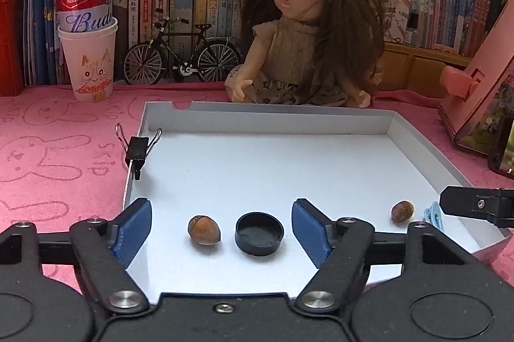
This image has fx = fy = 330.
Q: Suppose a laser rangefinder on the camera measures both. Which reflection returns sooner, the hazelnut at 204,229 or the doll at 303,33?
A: The hazelnut.
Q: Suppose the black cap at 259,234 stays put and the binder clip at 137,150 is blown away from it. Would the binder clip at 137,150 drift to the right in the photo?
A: No.
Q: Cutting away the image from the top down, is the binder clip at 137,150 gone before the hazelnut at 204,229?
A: Yes.
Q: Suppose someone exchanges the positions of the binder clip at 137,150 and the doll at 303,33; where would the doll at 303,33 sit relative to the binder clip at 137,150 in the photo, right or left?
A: Left.
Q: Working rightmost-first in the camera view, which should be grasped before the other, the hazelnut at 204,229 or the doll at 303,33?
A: The doll.
